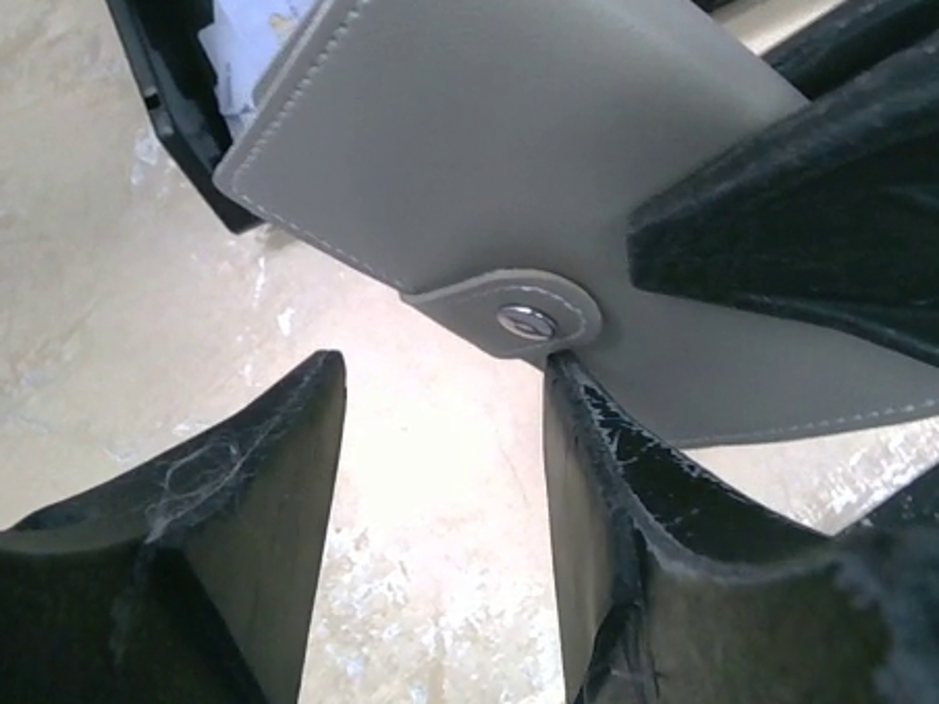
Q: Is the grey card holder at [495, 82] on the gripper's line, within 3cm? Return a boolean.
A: False
